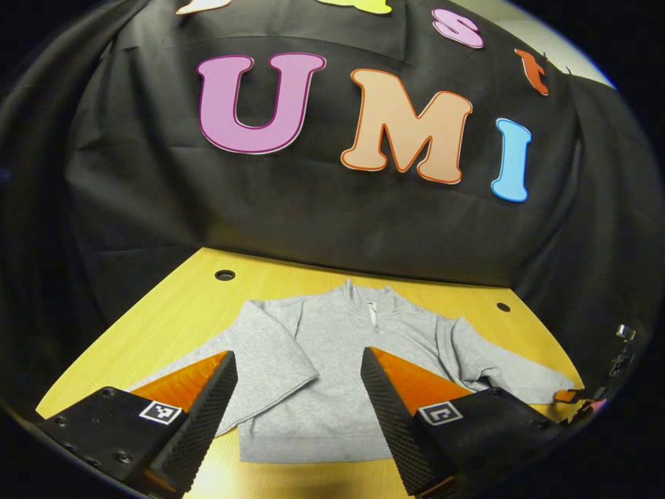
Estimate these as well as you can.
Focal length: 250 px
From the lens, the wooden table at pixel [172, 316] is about 39.6 cm away.
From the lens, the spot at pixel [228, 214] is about 61.8 cm away.
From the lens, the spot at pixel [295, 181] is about 57.9 cm away.
